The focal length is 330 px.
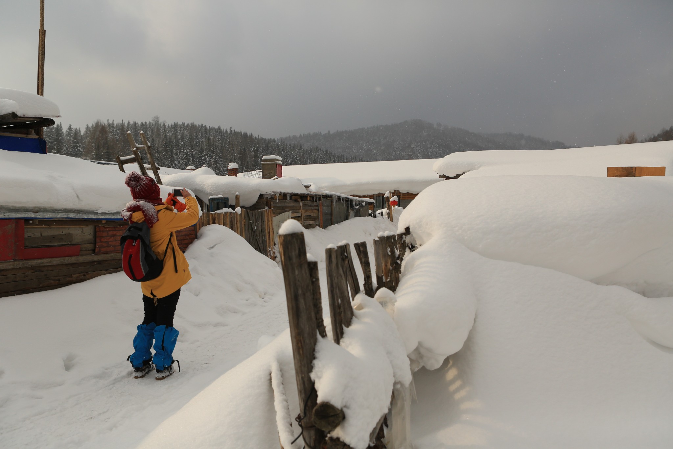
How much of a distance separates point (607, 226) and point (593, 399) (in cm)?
147

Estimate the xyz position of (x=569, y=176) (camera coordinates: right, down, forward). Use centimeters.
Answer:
(253, -53, 355)

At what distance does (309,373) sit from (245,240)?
25.7 feet

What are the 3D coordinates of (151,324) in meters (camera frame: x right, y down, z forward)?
(-1.92, 1.04, 3.39)

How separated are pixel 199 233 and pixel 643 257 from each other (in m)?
7.65

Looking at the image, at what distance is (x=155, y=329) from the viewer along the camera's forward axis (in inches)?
131

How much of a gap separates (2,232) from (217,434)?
168 inches

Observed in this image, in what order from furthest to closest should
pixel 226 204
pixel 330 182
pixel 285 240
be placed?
pixel 330 182 → pixel 226 204 → pixel 285 240

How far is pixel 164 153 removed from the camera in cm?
5050

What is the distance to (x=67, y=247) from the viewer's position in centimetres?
457

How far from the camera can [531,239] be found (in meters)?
2.87

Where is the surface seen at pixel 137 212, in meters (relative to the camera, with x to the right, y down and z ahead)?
(-1.95, -0.12, 3.19)

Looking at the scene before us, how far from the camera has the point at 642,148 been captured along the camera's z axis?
1155cm

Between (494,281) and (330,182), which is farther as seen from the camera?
(330,182)

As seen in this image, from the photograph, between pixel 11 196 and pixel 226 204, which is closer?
pixel 11 196

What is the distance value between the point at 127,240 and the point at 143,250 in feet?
0.61

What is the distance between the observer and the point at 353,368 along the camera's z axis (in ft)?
4.67

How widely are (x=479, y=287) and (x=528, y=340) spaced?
50 centimetres

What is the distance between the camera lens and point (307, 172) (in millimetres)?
33219

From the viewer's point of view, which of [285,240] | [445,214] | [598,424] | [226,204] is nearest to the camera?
[285,240]

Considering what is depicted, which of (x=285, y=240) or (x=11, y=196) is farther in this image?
(x=11, y=196)

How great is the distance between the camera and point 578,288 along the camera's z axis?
8.84ft

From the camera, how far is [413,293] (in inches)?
93.0
